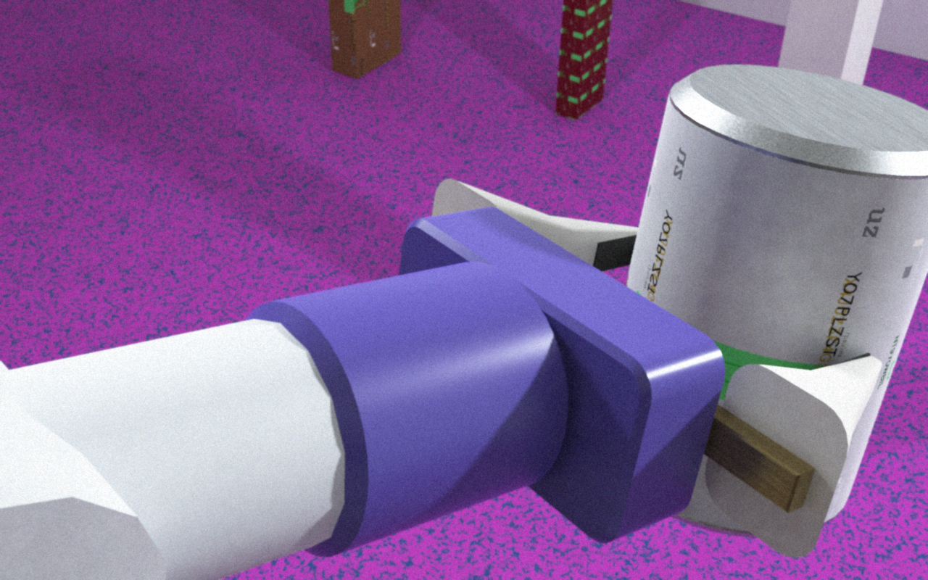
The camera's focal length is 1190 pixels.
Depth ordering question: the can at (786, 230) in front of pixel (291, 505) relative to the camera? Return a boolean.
false
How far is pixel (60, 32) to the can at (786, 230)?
2948 millimeters
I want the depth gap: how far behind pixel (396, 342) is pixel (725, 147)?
54 millimeters
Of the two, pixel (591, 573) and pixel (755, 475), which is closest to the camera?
pixel (755, 475)
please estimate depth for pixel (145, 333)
2025 millimeters
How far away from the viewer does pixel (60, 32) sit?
2947 millimeters
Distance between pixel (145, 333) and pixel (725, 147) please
1853 millimeters
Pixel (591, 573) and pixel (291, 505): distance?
1480 millimeters
